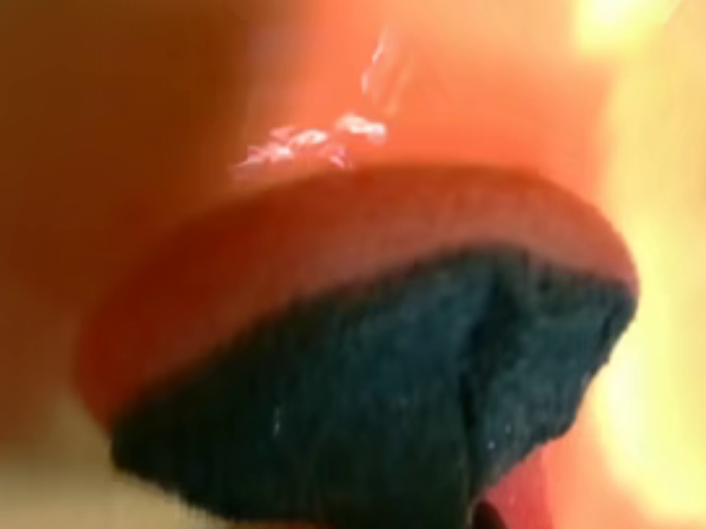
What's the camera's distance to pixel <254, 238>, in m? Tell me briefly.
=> The distance between the lens and pixel <254, 238> is 0.087 m.
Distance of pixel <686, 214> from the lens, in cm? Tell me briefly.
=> From the viewpoint of this photo, pixel <686, 214> is 10.2 cm away.
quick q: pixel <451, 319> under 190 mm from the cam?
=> Yes.
